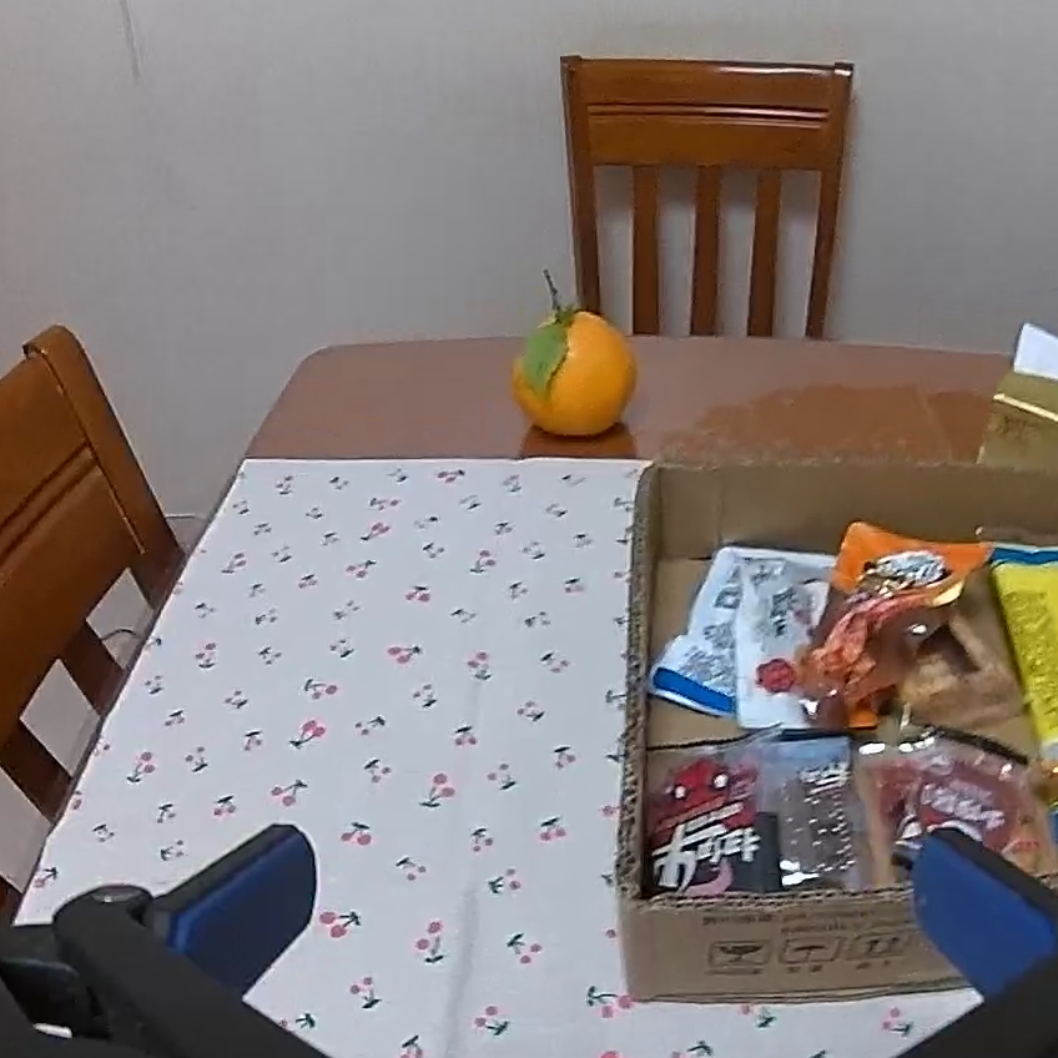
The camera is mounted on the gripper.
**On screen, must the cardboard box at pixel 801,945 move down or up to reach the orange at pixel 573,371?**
up

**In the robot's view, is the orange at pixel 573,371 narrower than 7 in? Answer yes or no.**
yes

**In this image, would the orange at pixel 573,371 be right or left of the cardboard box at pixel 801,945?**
left

